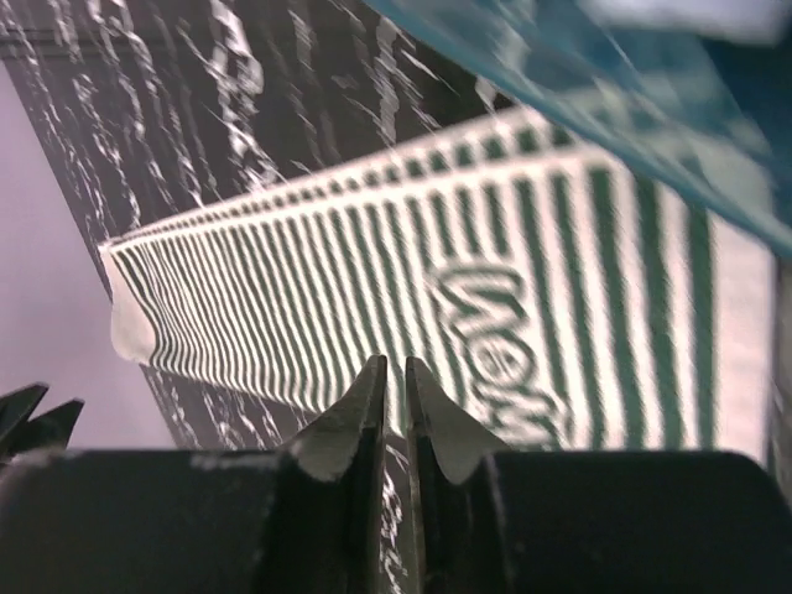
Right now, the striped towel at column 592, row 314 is 113 millimetres from the gripper tips.
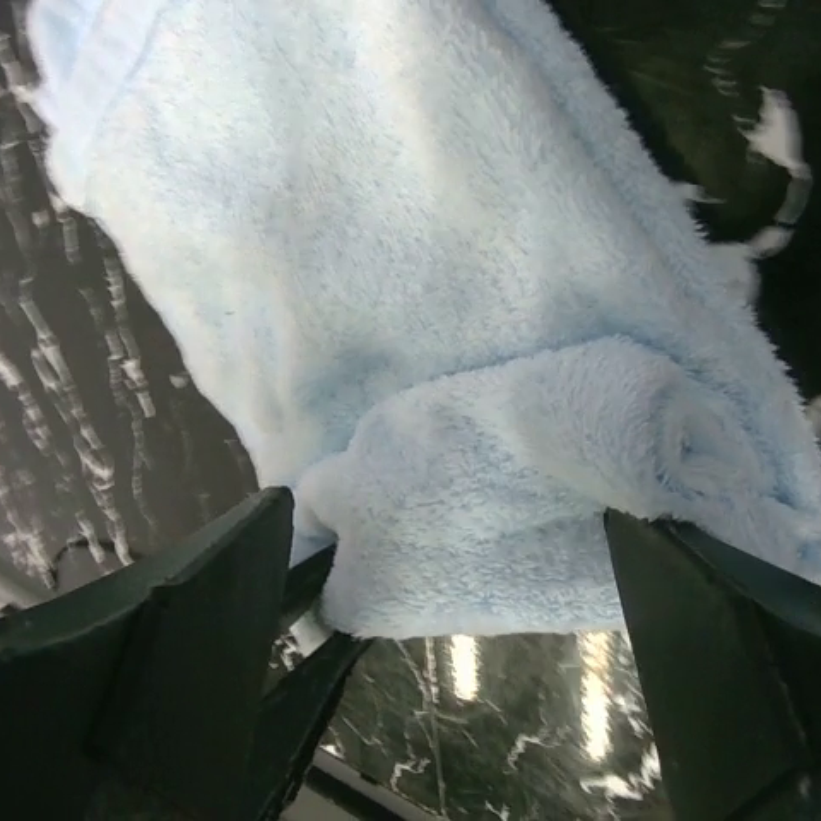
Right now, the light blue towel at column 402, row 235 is 64 millimetres from the gripper tips.
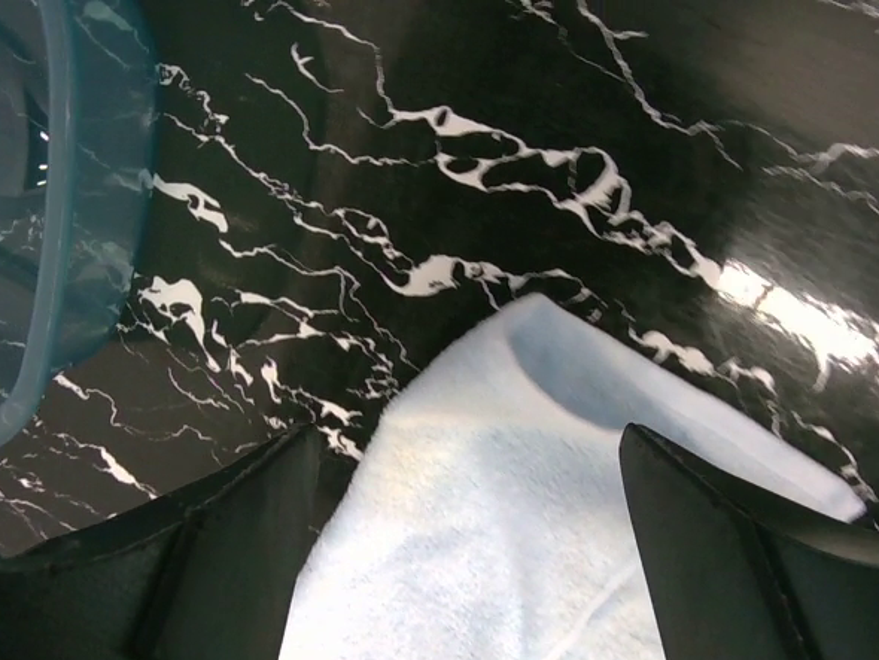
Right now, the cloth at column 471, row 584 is 174 millimetres from the gripper tips.
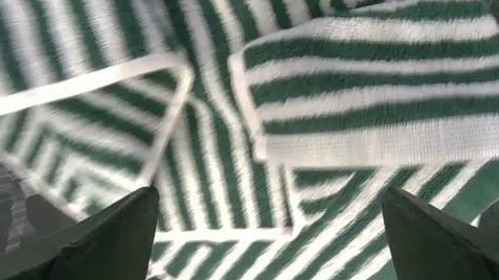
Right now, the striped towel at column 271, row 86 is 47 millimetres from the gripper tips.
